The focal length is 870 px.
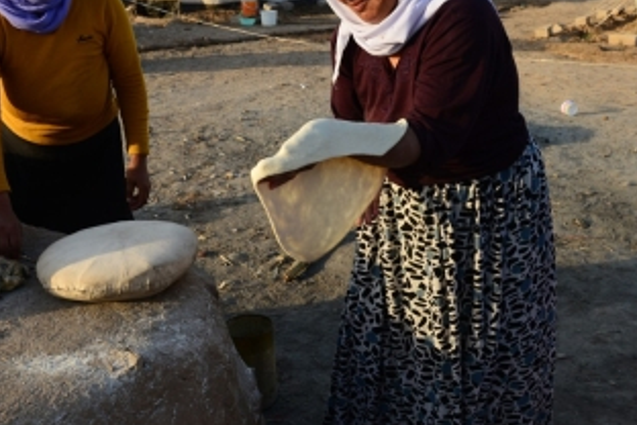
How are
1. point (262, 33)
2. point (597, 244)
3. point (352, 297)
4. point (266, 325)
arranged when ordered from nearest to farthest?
point (352, 297) < point (266, 325) < point (597, 244) < point (262, 33)

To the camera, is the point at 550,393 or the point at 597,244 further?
the point at 597,244

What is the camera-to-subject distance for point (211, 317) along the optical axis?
2.32 metres

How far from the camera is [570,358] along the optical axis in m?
3.69

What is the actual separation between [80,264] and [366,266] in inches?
31.3

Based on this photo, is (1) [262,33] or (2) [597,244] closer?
(2) [597,244]

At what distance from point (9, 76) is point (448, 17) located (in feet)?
4.87

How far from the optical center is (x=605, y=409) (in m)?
3.30

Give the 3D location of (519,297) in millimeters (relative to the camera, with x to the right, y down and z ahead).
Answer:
(552, 231, 2426)

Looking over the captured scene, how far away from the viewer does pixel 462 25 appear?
199cm

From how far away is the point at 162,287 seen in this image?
2.34m

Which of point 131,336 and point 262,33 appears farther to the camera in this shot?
point 262,33

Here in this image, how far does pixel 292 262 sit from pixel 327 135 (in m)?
2.96

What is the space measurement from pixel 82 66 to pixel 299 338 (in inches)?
66.2

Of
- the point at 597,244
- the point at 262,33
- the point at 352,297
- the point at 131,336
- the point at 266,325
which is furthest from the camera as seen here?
the point at 262,33

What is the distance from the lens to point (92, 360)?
206 cm

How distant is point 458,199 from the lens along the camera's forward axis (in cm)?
228

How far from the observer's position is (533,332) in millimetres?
2511

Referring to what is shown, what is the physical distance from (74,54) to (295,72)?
8.66m

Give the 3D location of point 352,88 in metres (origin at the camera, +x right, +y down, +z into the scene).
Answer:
(0.09, -0.34, 2.40)

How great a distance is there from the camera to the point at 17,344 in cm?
216

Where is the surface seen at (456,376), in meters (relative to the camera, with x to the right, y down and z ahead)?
(0.38, 0.45, 2.46)

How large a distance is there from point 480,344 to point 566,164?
14.2 ft
